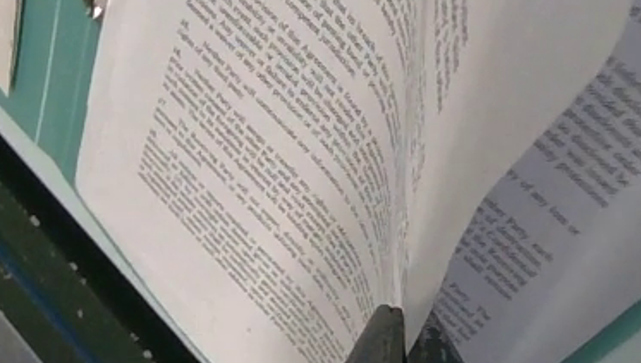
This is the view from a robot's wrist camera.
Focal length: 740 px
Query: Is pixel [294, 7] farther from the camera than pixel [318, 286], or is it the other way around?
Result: Pixel [318, 286].
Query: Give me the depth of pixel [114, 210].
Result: 36.2 cm.
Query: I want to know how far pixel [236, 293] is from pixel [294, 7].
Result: 13.2 cm.
